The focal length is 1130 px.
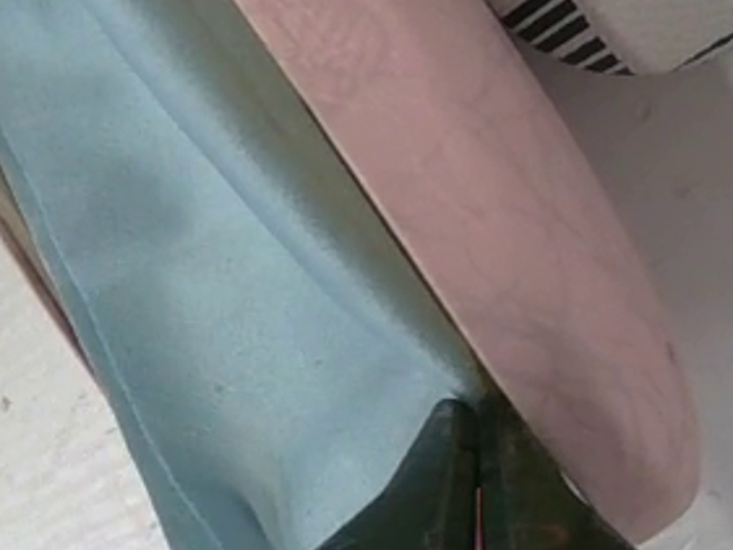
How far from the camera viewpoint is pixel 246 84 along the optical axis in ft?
0.485

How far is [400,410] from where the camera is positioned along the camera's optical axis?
0.151 meters

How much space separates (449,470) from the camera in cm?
11.1

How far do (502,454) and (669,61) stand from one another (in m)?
0.051

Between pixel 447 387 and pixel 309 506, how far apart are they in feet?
0.109

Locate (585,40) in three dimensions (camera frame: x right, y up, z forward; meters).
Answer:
(0.026, 0.028, 0.132)

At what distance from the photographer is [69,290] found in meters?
0.179

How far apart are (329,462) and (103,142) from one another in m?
0.060

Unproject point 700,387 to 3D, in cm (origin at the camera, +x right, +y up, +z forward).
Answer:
(4.9, -1.6, 16.3)

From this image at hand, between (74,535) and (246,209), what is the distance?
0.337 feet

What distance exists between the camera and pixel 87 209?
177 millimetres

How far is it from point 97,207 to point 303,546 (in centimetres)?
6.0

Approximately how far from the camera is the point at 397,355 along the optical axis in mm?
148

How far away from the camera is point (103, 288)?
17.6 cm

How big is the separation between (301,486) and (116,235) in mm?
48

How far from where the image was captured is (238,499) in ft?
0.557

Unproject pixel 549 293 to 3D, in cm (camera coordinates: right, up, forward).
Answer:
(1.6, -0.1, 9.9)

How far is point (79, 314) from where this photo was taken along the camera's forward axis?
178 millimetres
